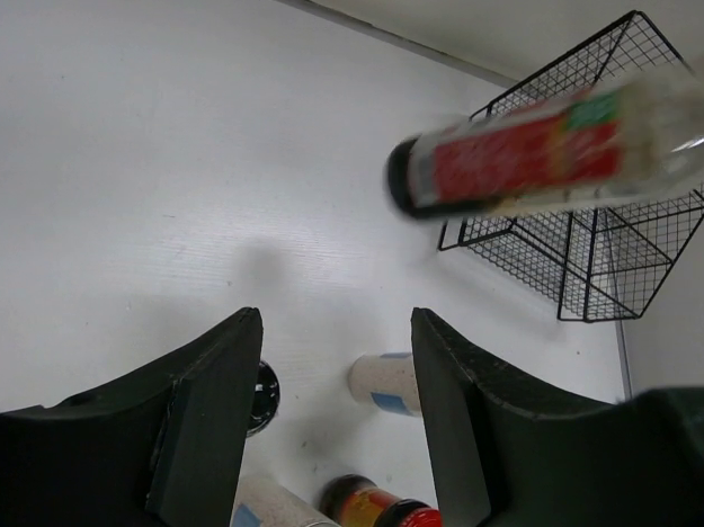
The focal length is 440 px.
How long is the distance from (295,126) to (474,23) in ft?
0.97

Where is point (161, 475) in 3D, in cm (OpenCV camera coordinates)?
(-3.0, 3.4, 7.0)

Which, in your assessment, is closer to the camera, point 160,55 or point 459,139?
point 459,139

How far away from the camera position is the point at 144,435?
0.210ft

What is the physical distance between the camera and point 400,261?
530 millimetres

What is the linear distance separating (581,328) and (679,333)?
18.1 cm

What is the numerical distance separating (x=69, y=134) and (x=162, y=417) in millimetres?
402

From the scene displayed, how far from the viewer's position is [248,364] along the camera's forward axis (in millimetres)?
126

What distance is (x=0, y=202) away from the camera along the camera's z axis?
347 millimetres

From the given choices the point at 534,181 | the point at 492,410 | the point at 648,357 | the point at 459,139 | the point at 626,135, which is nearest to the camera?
the point at 492,410

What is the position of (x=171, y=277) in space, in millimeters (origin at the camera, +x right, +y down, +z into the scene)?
(-164, 13, 400)

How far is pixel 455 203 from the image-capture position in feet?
0.83

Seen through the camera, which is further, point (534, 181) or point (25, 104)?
point (25, 104)

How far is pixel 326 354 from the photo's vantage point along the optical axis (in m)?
0.46

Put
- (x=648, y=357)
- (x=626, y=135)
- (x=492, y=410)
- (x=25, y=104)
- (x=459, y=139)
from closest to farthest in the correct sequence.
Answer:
(x=492, y=410)
(x=626, y=135)
(x=459, y=139)
(x=25, y=104)
(x=648, y=357)

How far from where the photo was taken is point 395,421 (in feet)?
1.59

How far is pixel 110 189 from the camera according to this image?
38.8 cm

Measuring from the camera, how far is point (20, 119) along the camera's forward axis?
1.196 ft

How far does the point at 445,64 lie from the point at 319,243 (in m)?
0.35

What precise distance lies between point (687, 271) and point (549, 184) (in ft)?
2.23

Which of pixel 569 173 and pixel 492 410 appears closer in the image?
pixel 492 410

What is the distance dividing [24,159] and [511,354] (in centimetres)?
57.9

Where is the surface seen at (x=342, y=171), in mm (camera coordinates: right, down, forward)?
(-10, -107, 514)
